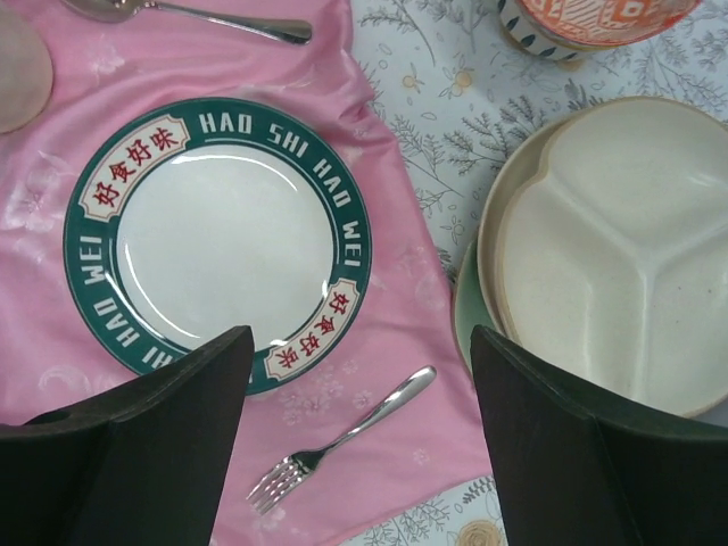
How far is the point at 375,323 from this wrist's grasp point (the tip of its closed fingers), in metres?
0.182

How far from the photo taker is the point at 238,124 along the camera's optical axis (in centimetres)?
30.0

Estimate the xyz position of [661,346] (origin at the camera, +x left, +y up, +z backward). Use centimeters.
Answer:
(-18.9, -4.4, -28.2)

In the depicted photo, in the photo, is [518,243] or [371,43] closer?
[518,243]

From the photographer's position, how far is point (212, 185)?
1.011 feet

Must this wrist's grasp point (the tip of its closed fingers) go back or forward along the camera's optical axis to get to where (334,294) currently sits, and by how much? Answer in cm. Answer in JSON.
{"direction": "forward", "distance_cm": 16.7}

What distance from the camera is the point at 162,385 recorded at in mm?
92

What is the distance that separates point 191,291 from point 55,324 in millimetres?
93

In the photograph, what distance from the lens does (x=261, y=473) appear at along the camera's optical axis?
0.328 metres

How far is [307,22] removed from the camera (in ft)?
1.031

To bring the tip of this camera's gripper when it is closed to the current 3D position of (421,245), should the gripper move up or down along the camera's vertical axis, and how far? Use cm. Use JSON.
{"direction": "up", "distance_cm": 4.3}

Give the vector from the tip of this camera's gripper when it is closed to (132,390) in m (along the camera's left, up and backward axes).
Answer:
(0.045, -0.003, 0.061)

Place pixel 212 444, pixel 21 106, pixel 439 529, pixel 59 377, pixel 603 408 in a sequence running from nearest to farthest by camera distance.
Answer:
pixel 603 408 < pixel 212 444 < pixel 21 106 < pixel 59 377 < pixel 439 529

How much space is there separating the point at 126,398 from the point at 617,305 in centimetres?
28.9

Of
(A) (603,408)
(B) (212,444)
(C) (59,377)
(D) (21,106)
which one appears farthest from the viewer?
(C) (59,377)

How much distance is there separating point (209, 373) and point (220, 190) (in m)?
0.227

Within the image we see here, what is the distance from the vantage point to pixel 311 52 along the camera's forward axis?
0.314 meters

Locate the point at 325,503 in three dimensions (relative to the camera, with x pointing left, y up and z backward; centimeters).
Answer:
(2.9, -16.8, -33.1)

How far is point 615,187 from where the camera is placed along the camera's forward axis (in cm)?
29.4

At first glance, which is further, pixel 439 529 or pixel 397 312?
pixel 439 529

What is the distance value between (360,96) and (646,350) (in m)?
0.245

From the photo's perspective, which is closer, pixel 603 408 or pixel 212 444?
pixel 603 408

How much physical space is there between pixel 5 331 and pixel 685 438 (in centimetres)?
36.8

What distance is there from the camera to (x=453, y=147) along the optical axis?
1.103 ft

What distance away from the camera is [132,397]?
8.5 centimetres

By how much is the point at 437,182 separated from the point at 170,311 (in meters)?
0.214

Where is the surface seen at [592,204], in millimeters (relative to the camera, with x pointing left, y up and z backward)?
(-146, 48, -286)
